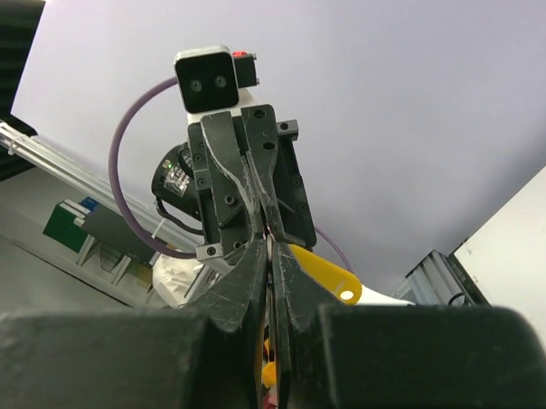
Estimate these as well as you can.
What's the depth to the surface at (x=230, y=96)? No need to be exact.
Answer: 27 centimeters
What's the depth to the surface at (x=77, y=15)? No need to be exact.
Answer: 64 centimeters
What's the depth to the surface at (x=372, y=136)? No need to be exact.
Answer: 69 centimeters
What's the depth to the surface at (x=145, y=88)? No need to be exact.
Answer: 68 centimeters
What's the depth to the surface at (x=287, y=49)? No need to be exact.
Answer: 64 centimeters
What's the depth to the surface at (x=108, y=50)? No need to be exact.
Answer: 66 centimeters
